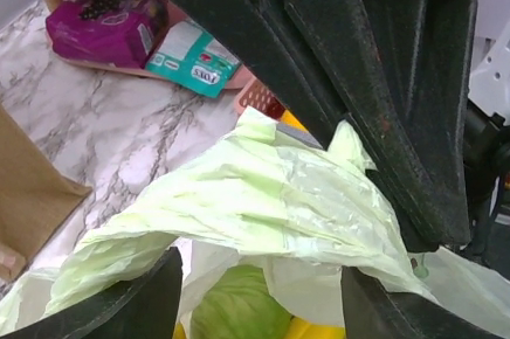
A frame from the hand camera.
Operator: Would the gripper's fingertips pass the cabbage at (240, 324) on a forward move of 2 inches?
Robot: Nope.
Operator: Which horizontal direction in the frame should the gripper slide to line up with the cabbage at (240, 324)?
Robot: left
